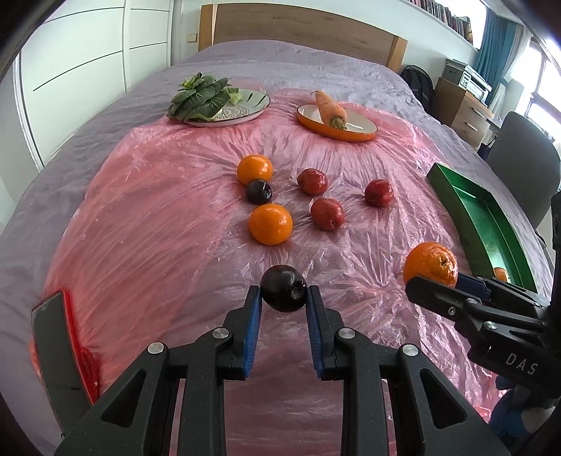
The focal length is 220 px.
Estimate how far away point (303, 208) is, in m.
0.224
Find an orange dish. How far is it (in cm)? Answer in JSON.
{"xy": [337, 132], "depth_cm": 33.5}
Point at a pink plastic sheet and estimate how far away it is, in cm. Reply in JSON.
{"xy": [147, 218], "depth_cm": 17.6}
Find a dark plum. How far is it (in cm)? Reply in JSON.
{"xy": [284, 288], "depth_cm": 11.1}
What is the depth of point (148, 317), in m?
0.131
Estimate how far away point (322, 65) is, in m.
0.863
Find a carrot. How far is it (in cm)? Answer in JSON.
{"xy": [330, 111], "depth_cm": 34.1}
